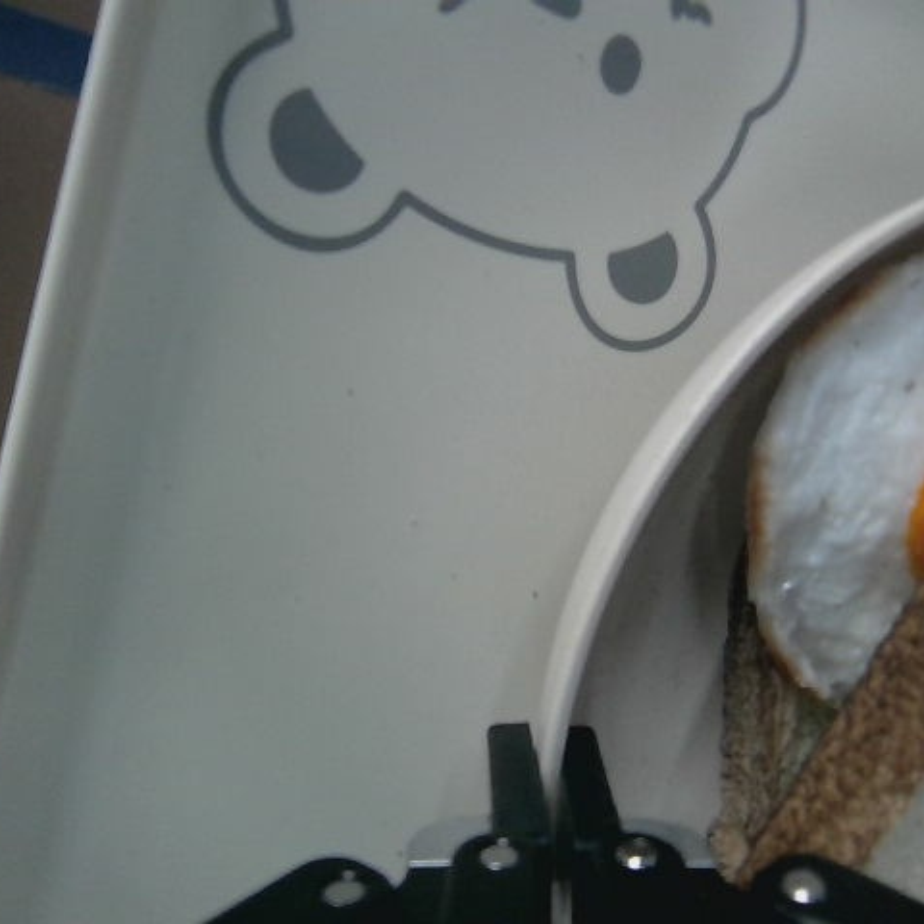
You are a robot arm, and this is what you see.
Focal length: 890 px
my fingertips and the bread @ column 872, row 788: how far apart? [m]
Roughly 0.056 metres

